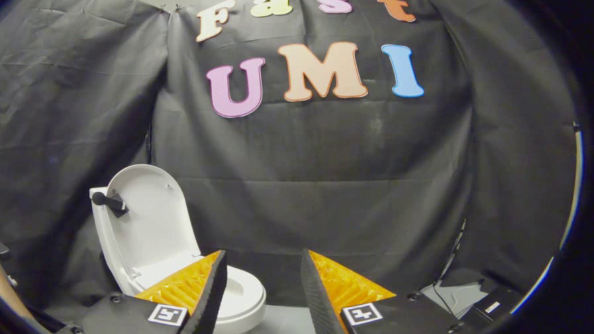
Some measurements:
(1) Need depth of the surface at (397, 250) from the camera. A rough figure will do. Answer in a sentence.
Solution: Along the camera's viewing axis, the surface at (397, 250) is 84 centimetres out.
(2) Not the pixel distance, the real one: how far is the surface at (397, 250) from the surface at (267, 128)? A rough figure will do. Answer in a sentence.
Solution: The distance from the surface at (397, 250) to the surface at (267, 128) is 85 centimetres.
(3) Which sits closer to the camera, the surface at (354, 239) or the surface at (139, 199), in this frame? Answer in a sentence.
Solution: Of the surface at (354, 239) and the surface at (139, 199), the one in front from the camera's view is the surface at (139, 199).
(4) Say the depth of the surface at (207, 40). A rough figure will do. Answer in a sentence.
Solution: Relative to the camera, the surface at (207, 40) sits at a depth of 88 centimetres.
(5) Distance of the surface at (434, 77) from the lens? A rough figure will do. Answer in a sentence.
Solution: From where the picture was taken, the surface at (434, 77) is about 78 centimetres away.
(6) I need the actual distance from the surface at (207, 40) to the surface at (354, 239), not the on-screen one. A rough figure will do. Answer in a sentence.
Solution: The real-world distance between the surface at (207, 40) and the surface at (354, 239) is approximately 132 centimetres.
